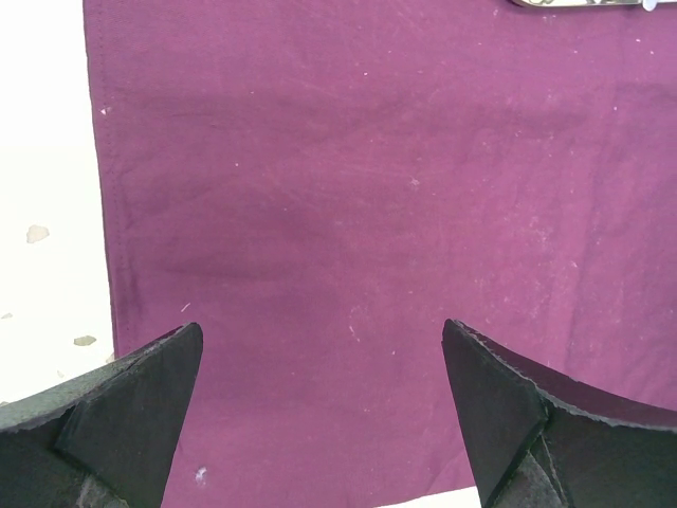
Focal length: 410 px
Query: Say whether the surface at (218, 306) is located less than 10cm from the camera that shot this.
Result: nope
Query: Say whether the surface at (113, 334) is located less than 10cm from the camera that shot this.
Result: nope
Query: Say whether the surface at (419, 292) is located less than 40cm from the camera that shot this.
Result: yep
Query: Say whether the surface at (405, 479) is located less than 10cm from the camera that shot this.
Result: nope
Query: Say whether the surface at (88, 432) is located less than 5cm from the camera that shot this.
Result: nope
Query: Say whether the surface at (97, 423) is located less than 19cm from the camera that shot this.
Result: yep
